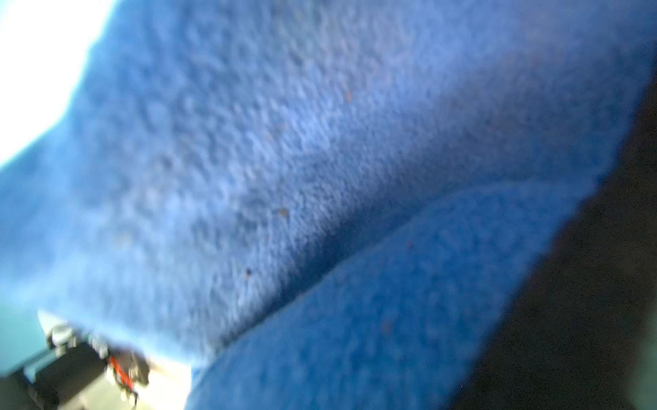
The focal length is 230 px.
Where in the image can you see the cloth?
[320,178]

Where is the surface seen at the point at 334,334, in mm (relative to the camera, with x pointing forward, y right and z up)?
(56, 2, -32)

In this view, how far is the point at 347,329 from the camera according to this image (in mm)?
56

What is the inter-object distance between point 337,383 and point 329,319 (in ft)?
0.042

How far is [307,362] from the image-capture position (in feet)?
0.176

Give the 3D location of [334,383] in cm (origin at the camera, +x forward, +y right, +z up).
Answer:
(4.9, 0.1, -3.8)

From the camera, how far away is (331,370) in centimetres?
5.1

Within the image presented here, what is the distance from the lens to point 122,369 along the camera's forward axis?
32.8 centimetres

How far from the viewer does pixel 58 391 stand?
302 millimetres

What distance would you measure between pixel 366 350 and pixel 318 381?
1.2 centimetres

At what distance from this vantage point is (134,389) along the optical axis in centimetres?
34.5

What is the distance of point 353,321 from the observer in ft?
0.187

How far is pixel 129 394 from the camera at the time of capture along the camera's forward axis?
36.0cm
